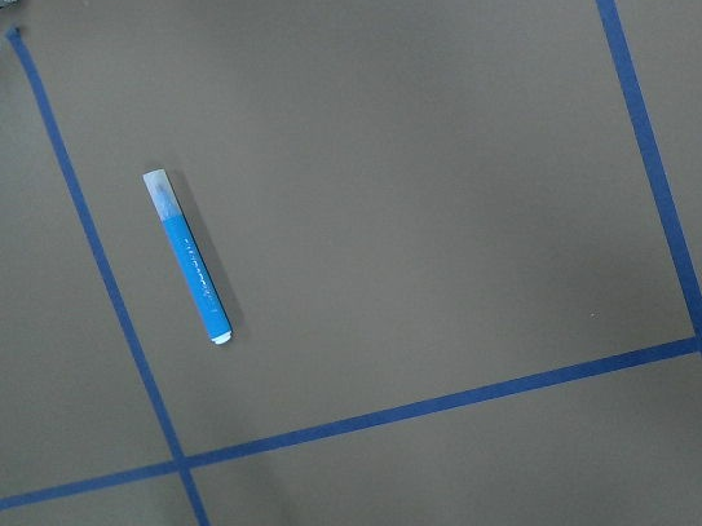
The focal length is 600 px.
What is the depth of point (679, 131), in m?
0.357
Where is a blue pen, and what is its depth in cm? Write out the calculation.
Position in the image: (157, 180)
Opposite edges: (152, 170), (224, 342)
Size in the image = √((224 - 152)² + (342 - 170)²) = 186 px
Real size ≈ 13.4 cm
Distance = focal length · real size / size in the image = 600 · 13.4 / 186 = 43.2 cm
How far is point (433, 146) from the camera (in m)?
0.391
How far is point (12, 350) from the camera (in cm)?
48.8
